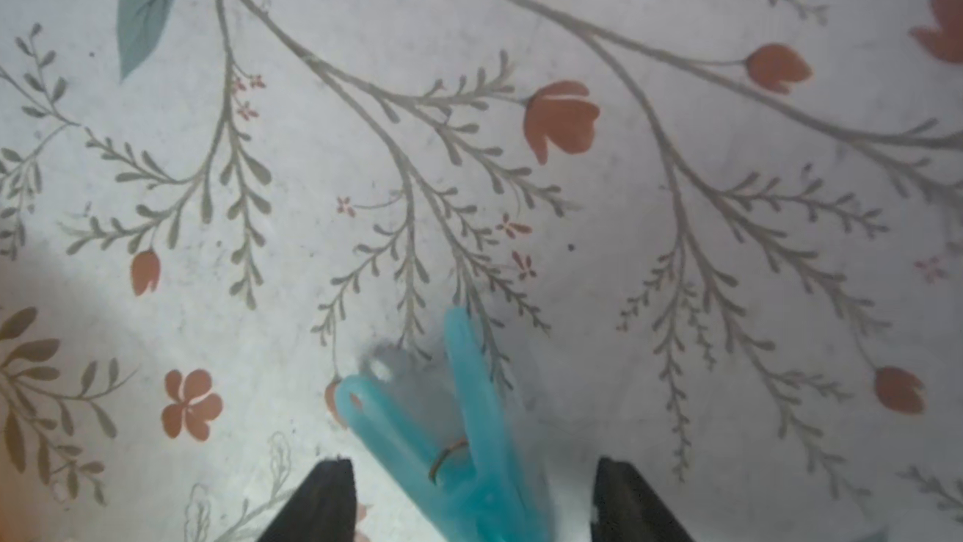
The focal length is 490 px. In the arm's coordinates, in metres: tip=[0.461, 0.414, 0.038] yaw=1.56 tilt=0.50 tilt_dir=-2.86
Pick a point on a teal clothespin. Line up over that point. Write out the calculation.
Teal clothespin: at (496, 504)
Going straight down, the gripper lands at: (479, 479)
Offset right in the picture ≈ 0.004 m
Offset up in the picture ≈ -0.004 m
Picture right, in the arm's axes = (cos(yaw), sin(yaw)) = (cos(1.56), sin(1.56)) = (0.011, 1.000)
Picture up, in the arm's axes = (-sin(yaw), cos(yaw)) = (-1.000, 0.011)
Move = offset right × picture right + offset up × picture up = 0.004 × (0.011, 1.000) + (-0.004) × (-1.000, 0.011) = (0.004, 0.004) m
Target = tip + move = (0.461, 0.414) + (0.004, 0.004) = (0.465, 0.418) m
Length of the move = √(0.004² + 0.004²) = 0.006 m
Lined up to begin with (within 0.02 m)? 0.006 < 0.02, so yes
